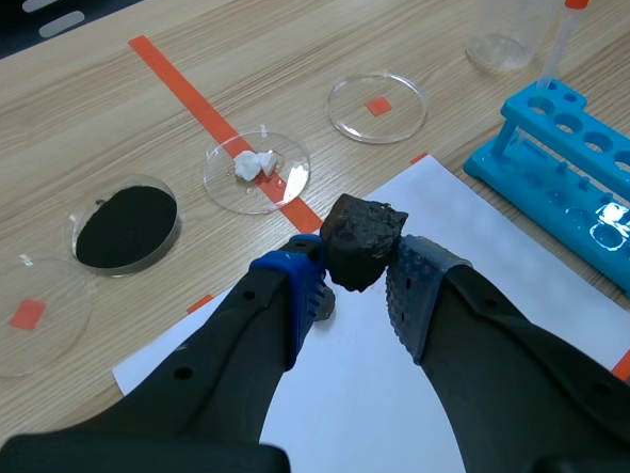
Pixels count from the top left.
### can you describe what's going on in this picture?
a gripper is holding a dark, rock-like chunk above a sheet of paper on a wooden table, with clear round dishes and a tube rack around it.

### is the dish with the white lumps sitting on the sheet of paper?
no, it's on the table

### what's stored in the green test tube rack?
the rack is actually blue, and it holds a clear tube with an orange-red cap.

### Camera-to-pixel (x=109, y=368) range?
10.7 inches

### What's the depth of pixel (x=349, y=220) in this frame?
4.7 inches

### Where along the depth axis is the white paper located at (x=391, y=414), counting from the camera?
10.0 inches

### Pixel (x=260, y=119) closer than 20 inches to the lens? Return a boolean.
true

